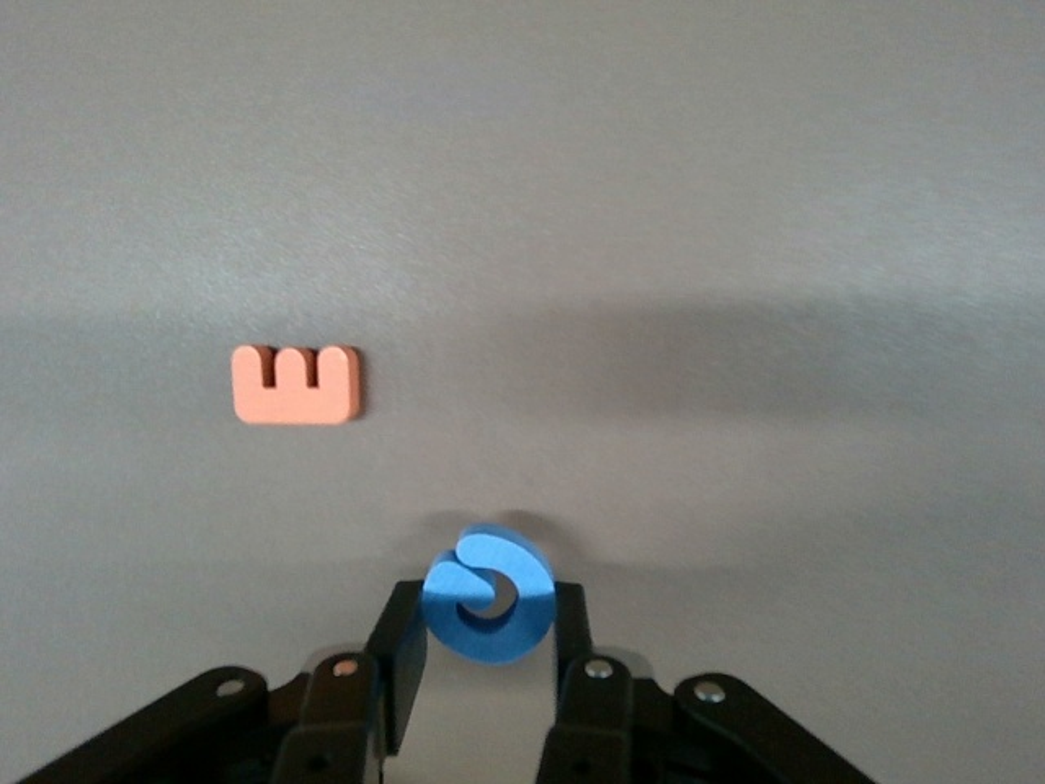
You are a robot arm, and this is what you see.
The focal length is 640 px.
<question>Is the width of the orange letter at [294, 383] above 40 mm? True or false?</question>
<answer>false</answer>
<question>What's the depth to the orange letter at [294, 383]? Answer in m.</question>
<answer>0.164 m.</answer>
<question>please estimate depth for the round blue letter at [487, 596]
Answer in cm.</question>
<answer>Roughly 15.1 cm from the viewpoint.</answer>
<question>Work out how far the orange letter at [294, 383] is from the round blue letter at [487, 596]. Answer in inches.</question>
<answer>They're about 2.9 in apart.</answer>
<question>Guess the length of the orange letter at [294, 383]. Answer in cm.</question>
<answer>Maybe 3.4 cm.</answer>
